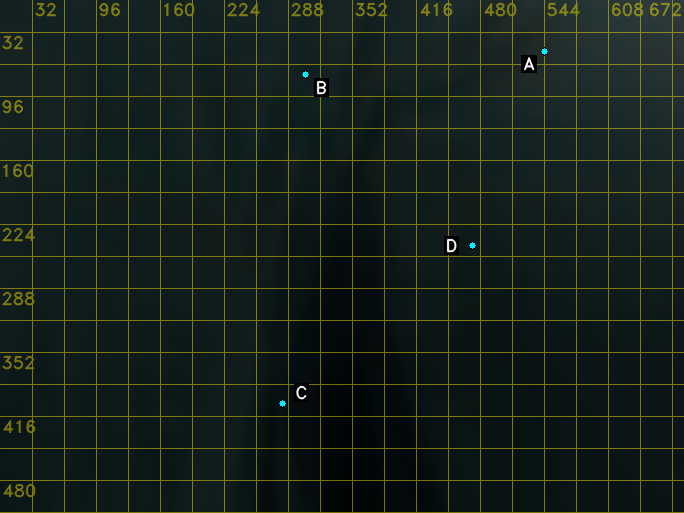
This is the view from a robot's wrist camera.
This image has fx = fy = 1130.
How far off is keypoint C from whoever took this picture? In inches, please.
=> 10.8
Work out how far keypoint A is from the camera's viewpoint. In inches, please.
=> 10.4
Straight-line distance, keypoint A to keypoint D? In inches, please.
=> 1.8
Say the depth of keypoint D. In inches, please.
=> 10.3
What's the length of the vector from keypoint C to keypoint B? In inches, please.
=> 3.4
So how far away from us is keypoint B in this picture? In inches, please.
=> 11.6
